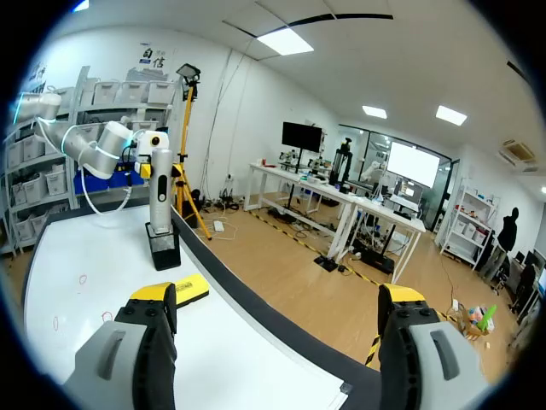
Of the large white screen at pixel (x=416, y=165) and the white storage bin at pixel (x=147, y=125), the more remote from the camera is the large white screen.
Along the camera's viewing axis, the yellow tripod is 179.5 cm out.
